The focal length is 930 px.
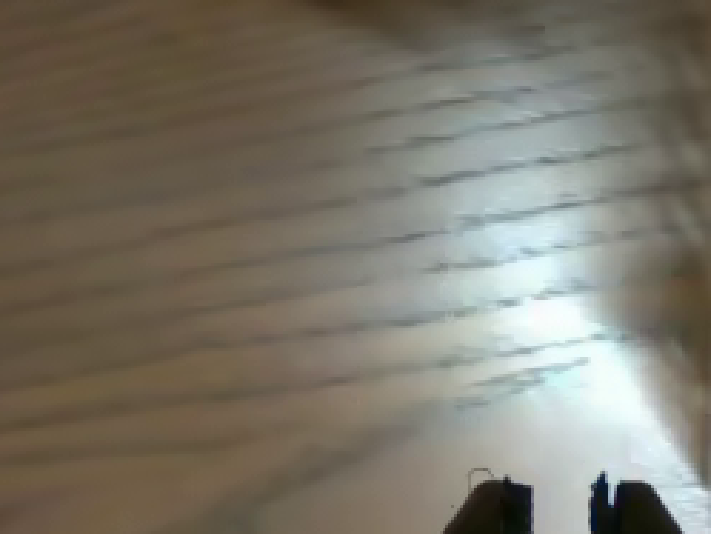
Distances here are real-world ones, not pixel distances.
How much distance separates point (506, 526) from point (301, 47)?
0.083 m

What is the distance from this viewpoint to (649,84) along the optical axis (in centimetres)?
13.7

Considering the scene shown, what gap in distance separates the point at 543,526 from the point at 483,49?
0.097 meters

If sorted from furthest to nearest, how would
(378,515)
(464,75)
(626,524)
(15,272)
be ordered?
(378,515) > (15,272) > (464,75) > (626,524)

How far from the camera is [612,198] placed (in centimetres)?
14.6

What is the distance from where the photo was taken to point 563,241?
0.151m

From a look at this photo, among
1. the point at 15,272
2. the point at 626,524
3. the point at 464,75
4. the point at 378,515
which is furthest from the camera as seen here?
the point at 378,515

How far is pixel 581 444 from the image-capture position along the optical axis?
172 mm

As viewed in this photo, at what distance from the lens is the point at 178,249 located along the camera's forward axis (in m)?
0.158

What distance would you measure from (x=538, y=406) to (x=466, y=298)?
2.7 cm

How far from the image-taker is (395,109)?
143mm

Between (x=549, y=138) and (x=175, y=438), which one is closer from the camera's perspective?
(x=549, y=138)

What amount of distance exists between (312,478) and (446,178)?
0.065 m

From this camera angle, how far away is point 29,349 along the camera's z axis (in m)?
0.169

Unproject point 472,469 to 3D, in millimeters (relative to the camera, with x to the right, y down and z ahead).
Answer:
(22, 38, 176)

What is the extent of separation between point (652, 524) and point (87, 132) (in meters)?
0.105

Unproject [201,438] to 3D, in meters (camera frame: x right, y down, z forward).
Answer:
(-0.026, 0.030, 0.176)

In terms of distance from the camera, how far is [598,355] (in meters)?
0.162

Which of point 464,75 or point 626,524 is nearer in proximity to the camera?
point 626,524

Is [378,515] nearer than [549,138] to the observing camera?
No

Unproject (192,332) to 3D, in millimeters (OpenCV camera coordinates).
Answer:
(-26, 11, 165)

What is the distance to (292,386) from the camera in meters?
0.170
